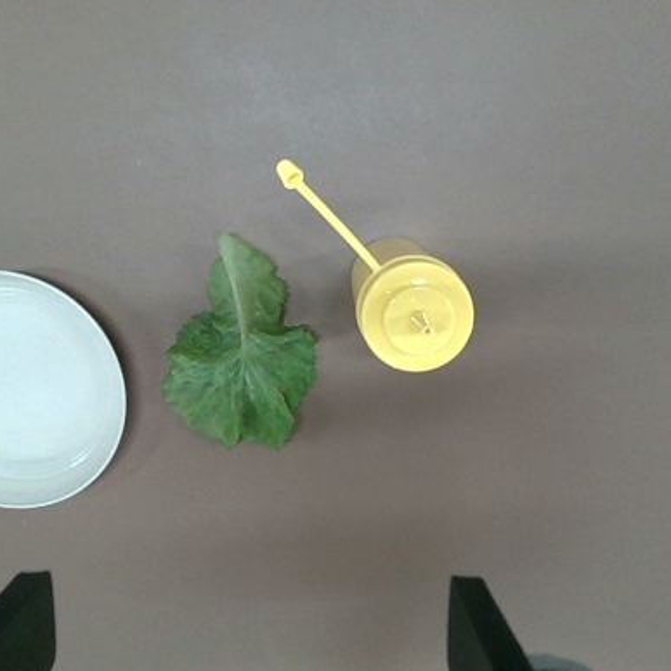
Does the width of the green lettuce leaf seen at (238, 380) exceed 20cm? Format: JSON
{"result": false}
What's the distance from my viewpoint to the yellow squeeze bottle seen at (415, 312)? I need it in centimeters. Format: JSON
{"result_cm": 35.5}
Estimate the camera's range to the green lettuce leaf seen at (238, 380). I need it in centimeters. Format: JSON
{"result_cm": 52.9}
